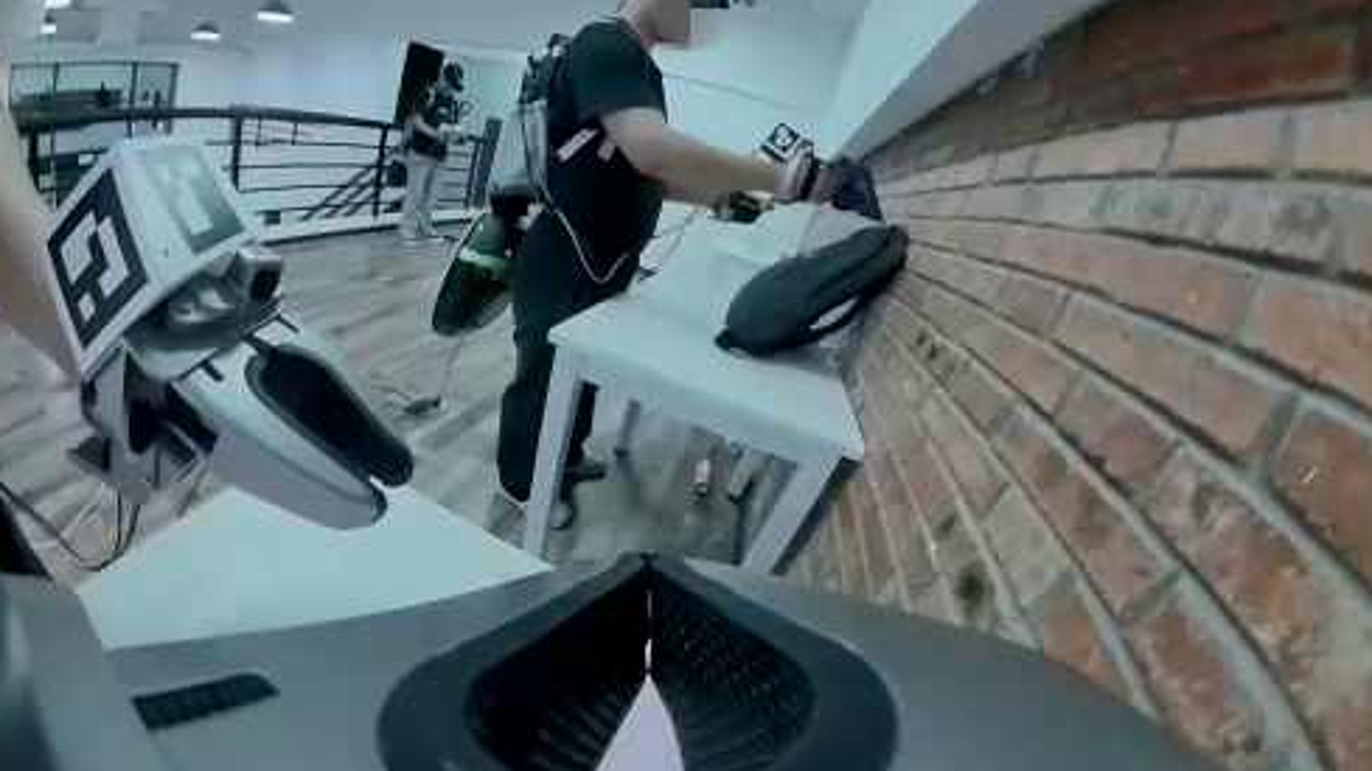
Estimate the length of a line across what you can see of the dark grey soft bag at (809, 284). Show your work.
Physical size ≈ 17.5 cm
Edge pixels: (798, 255), (828, 331)
Apparent size = √((828 - 798)² + (331 - 255)²) = 82 px
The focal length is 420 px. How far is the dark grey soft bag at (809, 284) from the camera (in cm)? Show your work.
Distance = focal length × physical size / apparent size = 420 × 17.5 / 82 = 89.6 cm
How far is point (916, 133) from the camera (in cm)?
96.0
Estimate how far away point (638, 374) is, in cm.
72.9
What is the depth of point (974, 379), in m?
0.42
